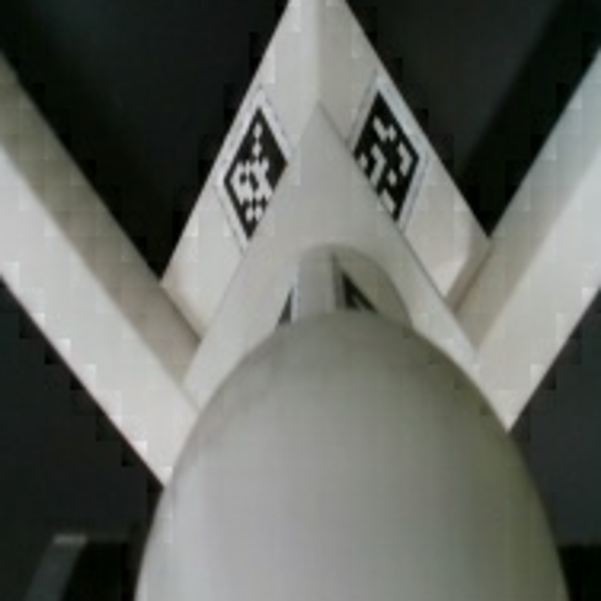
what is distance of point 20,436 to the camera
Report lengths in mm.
208
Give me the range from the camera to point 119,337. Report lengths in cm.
16.7
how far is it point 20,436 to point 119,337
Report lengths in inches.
2.9
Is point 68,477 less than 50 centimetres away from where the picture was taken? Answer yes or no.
yes
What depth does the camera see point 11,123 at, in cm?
16.6
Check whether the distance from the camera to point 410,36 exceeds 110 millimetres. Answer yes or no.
yes
